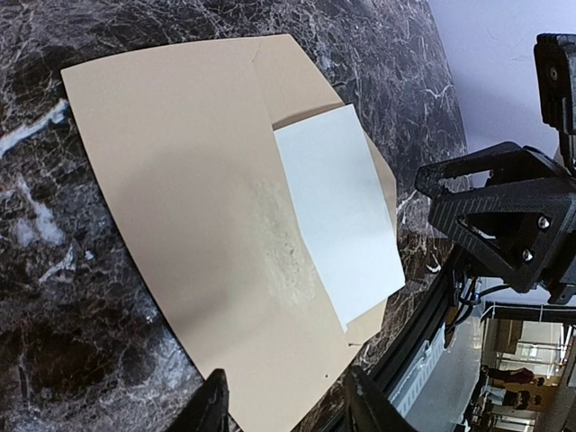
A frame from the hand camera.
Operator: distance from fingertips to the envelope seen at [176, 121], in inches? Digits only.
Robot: 4
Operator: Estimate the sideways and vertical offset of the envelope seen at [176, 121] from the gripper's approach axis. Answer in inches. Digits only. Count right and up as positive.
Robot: [-2, 3]
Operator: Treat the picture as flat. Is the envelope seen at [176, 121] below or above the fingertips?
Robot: above
